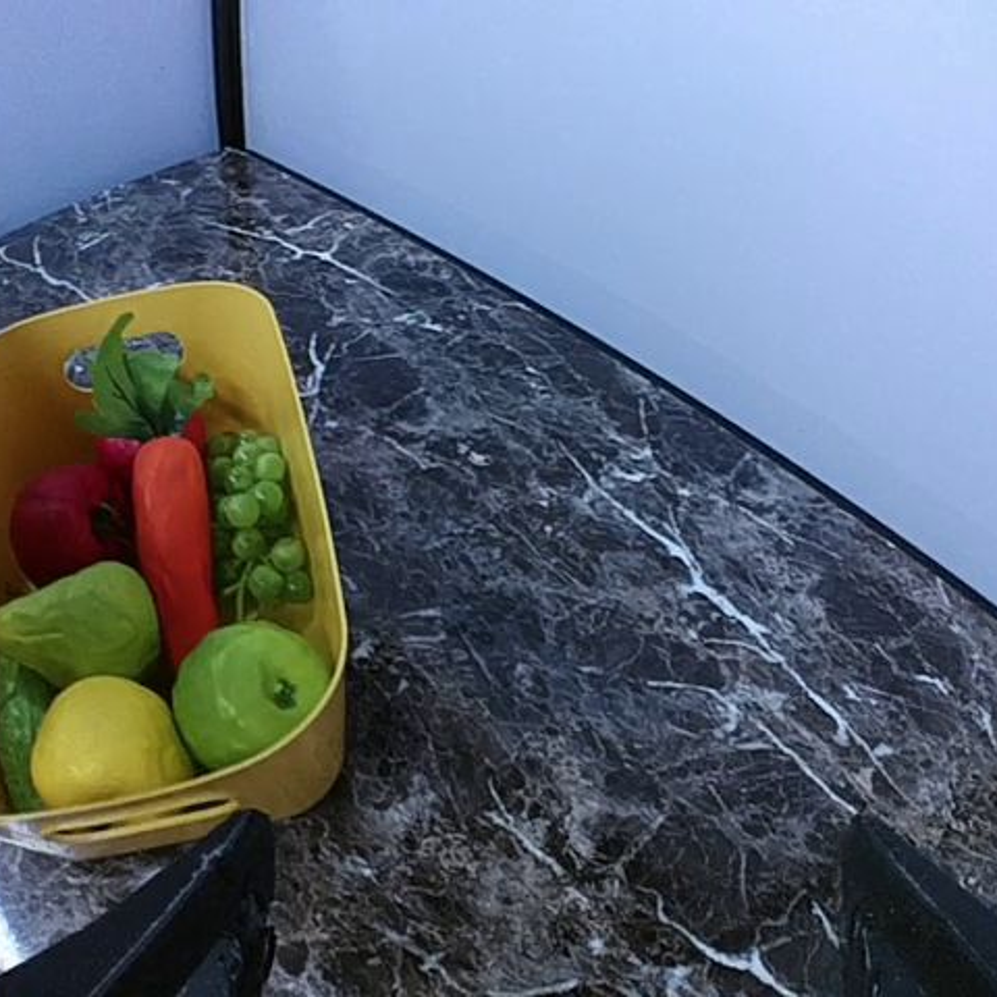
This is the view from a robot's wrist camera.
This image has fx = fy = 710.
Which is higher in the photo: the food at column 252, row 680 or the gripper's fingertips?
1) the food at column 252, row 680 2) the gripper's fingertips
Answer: 1) the food at column 252, row 680
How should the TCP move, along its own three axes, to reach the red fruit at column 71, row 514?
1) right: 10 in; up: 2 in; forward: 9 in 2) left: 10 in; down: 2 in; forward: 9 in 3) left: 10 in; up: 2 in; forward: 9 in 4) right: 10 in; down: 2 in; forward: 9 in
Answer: 2) left: 10 in; down: 2 in; forward: 9 in
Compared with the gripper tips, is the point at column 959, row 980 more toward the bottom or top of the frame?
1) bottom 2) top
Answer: 1) bottom
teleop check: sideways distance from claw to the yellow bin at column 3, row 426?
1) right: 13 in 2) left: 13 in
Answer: 2) left: 13 in
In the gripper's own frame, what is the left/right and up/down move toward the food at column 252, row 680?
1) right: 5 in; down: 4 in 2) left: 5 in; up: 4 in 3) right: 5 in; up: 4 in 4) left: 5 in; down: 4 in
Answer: 4) left: 5 in; down: 4 in
